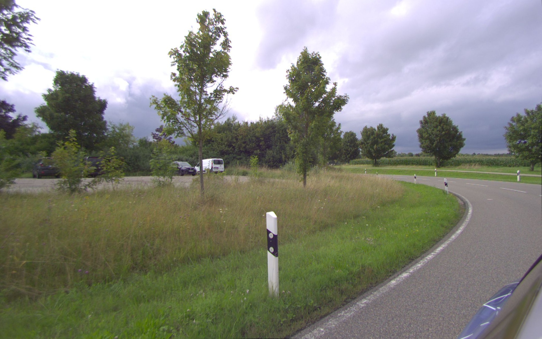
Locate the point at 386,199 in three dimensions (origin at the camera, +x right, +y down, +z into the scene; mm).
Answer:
(5824, 1567, 13676)

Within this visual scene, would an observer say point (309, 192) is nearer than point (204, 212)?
No

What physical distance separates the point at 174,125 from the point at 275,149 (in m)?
29.1

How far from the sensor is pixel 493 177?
30.7m

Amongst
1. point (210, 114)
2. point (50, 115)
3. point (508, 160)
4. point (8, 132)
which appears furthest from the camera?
point (508, 160)

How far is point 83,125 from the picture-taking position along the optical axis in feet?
102

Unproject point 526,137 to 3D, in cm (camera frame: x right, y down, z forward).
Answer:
(3336, -360, 3602)

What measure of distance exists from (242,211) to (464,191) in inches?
660

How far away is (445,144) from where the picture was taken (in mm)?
52785

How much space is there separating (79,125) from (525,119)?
176 feet

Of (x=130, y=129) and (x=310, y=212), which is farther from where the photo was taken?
(x=130, y=129)

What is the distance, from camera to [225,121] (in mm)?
42209

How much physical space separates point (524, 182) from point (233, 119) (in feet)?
121

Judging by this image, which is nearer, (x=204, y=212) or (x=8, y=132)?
(x=204, y=212)

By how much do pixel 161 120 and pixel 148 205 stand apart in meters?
2.64

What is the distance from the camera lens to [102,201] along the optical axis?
27.5 ft

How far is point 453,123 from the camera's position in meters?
51.2

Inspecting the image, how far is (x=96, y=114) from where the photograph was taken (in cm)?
3194

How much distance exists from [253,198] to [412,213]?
5.76 m

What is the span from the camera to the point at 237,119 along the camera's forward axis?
40.4 meters

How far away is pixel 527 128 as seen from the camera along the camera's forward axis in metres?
35.0

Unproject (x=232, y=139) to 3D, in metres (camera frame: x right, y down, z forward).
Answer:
(-4.93, -3.60, 39.71)

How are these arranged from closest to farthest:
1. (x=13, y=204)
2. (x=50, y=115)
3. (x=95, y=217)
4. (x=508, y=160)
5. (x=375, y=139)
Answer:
(x=95, y=217) → (x=13, y=204) → (x=50, y=115) → (x=508, y=160) → (x=375, y=139)
